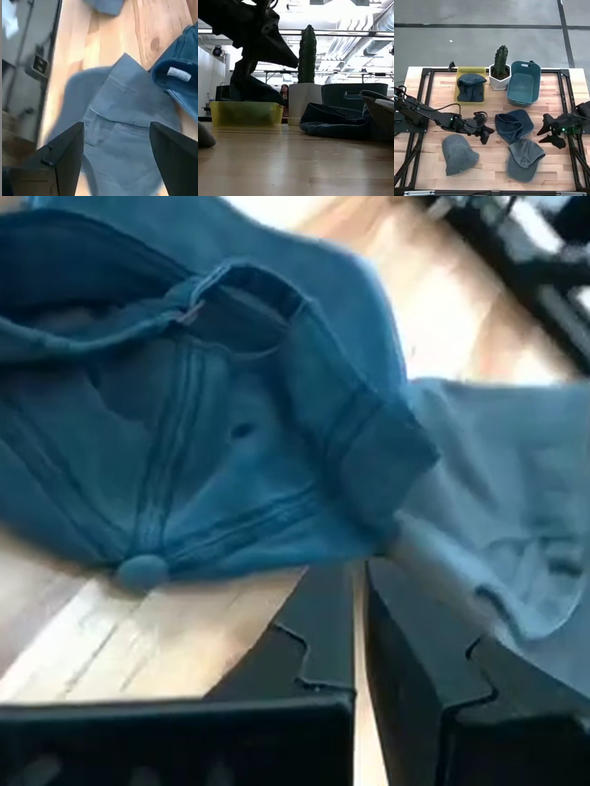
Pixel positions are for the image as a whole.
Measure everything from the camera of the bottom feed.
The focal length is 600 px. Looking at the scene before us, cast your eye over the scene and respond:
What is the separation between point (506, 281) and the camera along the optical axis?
1.601ft

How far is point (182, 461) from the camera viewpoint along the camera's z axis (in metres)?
0.23

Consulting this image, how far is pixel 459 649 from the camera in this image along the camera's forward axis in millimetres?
70

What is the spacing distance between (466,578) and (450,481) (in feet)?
0.33

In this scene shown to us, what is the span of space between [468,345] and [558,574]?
17.7 centimetres

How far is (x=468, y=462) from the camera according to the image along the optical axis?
0.34m

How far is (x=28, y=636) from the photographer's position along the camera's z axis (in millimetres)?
187

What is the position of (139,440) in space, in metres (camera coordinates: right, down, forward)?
(-0.057, -0.019, 0.223)

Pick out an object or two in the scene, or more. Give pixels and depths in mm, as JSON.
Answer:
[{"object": "blue cap", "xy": [137, 425], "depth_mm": 224}]

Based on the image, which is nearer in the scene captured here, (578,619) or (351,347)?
(351,347)

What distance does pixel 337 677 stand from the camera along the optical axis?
0.06 meters

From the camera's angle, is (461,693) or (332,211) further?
(332,211)

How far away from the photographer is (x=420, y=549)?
240 millimetres

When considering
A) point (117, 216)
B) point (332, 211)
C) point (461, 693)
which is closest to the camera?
point (461, 693)

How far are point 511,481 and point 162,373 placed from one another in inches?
8.74

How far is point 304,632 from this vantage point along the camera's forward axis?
7.4 centimetres

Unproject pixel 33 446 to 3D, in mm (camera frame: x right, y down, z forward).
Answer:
(-83, -14, 193)

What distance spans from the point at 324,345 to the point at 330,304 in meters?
0.06
